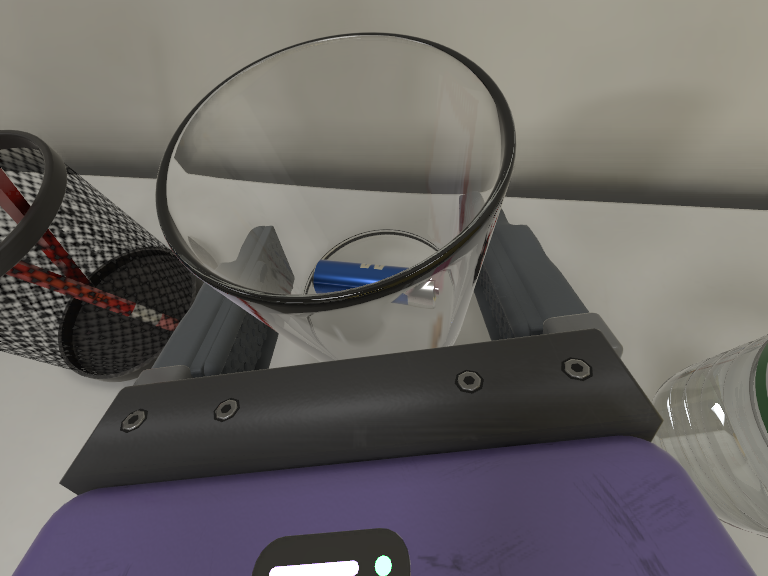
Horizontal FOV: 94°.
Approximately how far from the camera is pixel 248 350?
0.367ft

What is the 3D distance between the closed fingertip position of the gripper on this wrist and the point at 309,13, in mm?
110

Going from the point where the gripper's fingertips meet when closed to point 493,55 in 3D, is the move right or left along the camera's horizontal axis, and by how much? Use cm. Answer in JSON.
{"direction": "right", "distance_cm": 5.6}

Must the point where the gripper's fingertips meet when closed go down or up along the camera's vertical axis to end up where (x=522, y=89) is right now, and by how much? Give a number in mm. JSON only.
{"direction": "up", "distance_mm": 78}

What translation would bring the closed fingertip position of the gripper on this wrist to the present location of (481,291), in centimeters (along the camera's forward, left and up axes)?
(-2.4, -4.0, -2.2)

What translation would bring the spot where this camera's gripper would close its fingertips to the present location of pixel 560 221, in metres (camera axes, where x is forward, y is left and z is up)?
(0.054, -0.106, 0.018)

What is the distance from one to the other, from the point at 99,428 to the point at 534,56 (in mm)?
204

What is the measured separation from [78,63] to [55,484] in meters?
0.233

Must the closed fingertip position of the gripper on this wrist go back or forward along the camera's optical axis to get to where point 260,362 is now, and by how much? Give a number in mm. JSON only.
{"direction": "back", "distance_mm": 34}

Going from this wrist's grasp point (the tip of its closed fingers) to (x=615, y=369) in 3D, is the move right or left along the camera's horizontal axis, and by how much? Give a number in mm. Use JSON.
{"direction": "right", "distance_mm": 43}

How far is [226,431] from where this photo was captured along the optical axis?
0.061 meters

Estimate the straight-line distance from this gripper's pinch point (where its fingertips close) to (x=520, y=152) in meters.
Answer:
0.122

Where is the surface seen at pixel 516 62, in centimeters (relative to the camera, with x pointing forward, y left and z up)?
(16.8, -6.2, 10.6)

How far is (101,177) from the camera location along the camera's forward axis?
10.86 inches

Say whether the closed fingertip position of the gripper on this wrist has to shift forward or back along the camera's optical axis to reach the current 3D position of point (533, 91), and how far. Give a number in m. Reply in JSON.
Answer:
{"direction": "forward", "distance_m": 0.027}

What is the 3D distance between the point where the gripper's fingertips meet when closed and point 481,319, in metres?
0.075

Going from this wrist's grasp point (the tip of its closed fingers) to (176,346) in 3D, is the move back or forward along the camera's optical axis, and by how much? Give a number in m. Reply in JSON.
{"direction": "back", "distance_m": 0.057}

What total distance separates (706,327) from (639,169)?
0.096m

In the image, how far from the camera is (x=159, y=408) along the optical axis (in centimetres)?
6.7

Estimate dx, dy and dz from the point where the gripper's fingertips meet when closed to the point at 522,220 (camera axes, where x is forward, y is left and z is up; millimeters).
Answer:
(57, -86, 19)
